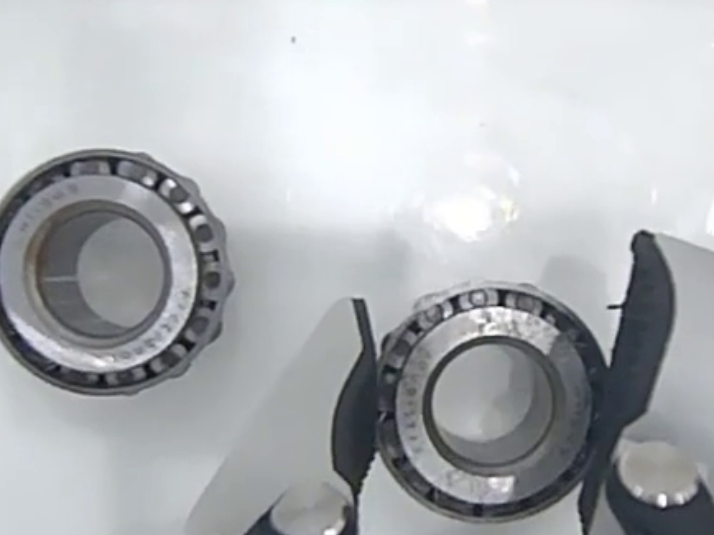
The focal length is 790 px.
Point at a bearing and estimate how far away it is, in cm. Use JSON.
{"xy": [412, 412], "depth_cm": 11.4}
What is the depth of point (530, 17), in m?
0.14
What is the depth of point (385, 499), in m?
0.14
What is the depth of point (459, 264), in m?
0.14
